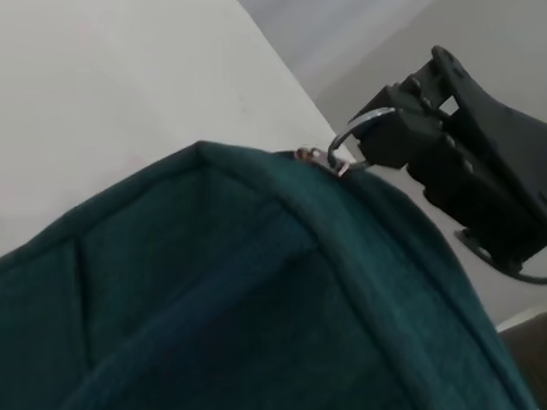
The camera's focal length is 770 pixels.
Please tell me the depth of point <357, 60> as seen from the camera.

Estimated at 168.3 centimeters.

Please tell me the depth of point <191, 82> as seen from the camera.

Estimated at 64.5 centimeters.

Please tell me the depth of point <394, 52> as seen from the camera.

Estimated at 167.3 centimeters.

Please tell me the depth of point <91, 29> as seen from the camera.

Estimated at 56.8 centimeters.

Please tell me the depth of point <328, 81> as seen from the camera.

Estimated at 170.9 centimeters.

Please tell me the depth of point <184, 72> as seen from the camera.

Estimated at 64.6 centimeters.

